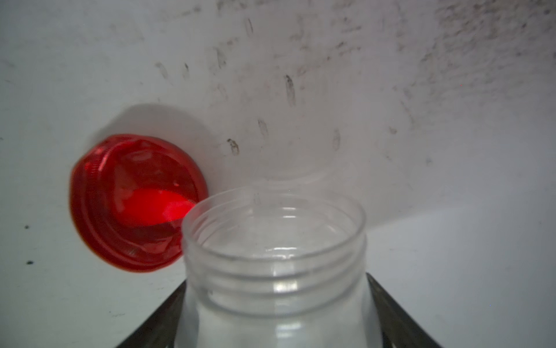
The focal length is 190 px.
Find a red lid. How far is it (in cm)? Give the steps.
Pixel: (137, 184)
Edges: (105, 259), (160, 139)
Apparent size = √((160 - 105)² + (259 - 139)²) = 132 px
Actual size ≈ 6.4 cm
Distance from the camera = focal length · actual size / apparent size = 190 · 6.4 / 132 = 9.2 cm
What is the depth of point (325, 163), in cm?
10.6
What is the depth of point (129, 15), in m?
0.090
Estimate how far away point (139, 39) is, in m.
0.092
